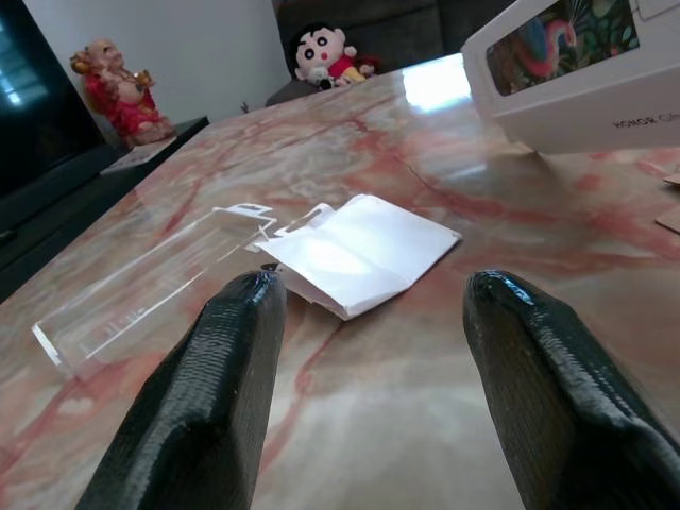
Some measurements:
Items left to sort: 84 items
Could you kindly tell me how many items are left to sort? 84 items
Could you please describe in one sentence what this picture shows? Two black gripper fingers reach over a marbled surface holding a clear plastic package, a folded white piece and a white box, with a figurine and a plush toy in the background.
Farther one, the paper at (362, 249) or the point at (461, 196)? Reply in plain English. Of the paper at (362, 249) and the point at (461, 196), the one with the larger depth is the point at (461, 196).
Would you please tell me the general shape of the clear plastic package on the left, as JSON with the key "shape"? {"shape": "rectangular"}
How far is the point at (395, 405) away from the point at (549, 138)? Reply in plain English. A string stretched from the point at (395, 405) to the point at (549, 138) would measure 0.217 m.
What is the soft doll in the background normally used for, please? Playing, cuddling or decoration
